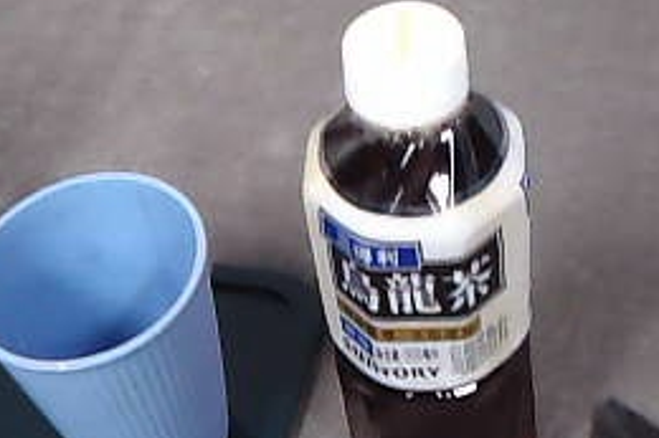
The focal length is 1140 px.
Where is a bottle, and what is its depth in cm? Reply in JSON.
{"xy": [411, 173], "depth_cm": 28.4}
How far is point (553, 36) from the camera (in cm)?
56.4
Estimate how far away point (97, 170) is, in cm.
55.6
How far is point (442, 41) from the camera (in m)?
0.272
